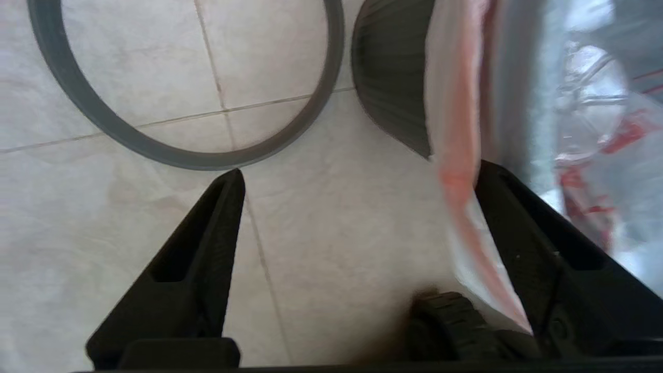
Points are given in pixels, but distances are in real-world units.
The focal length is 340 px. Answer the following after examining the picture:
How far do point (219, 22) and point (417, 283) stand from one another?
1.281 feet

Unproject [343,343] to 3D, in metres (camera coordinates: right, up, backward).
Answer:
(0.014, -0.211, -0.460)

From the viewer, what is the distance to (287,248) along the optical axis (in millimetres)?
390

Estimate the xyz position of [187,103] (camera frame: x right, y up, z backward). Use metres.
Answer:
(-0.135, 0.079, -0.311)

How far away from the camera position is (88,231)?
1.089 feet

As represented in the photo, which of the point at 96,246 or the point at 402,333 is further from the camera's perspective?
the point at 402,333

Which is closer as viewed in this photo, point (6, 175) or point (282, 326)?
point (6, 175)

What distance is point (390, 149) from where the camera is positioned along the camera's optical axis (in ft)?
1.26

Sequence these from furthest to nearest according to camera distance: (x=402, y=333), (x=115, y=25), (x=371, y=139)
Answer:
(x=402, y=333) > (x=371, y=139) > (x=115, y=25)

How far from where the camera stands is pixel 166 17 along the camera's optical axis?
283mm

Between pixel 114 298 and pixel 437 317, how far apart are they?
1.206 feet

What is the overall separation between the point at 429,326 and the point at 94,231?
1.264 feet

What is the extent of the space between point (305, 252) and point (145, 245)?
169 mm

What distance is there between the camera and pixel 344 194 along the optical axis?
1.270ft

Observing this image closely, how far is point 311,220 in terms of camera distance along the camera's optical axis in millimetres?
386

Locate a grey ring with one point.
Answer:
[182,155]

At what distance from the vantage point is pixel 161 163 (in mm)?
324

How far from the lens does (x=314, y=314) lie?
432 mm

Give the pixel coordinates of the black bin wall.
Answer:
(393,78)
